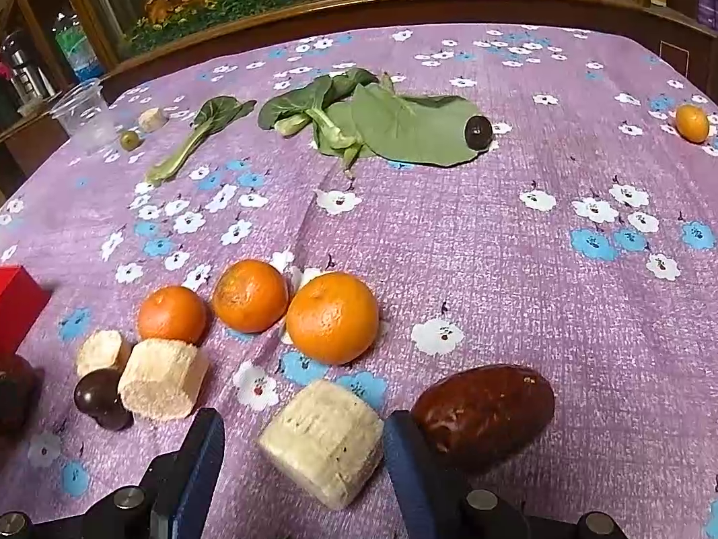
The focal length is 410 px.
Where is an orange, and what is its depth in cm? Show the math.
Position in the image: (332, 322)
Edges: (296, 346), (370, 291)
Apparent span = sqrt((370 - 296)**2 + (346 - 291)**2) = 92 px
Physical span ~ 3.5 cm
Distance = focal length * physical span / apparent span = 410 * 3.5 / 92 = 15.6 cm
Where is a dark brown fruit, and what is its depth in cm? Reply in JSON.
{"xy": [481, 413], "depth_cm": 11.1}
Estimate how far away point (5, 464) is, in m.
0.175
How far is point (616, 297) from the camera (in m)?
0.144
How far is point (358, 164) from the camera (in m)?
0.257
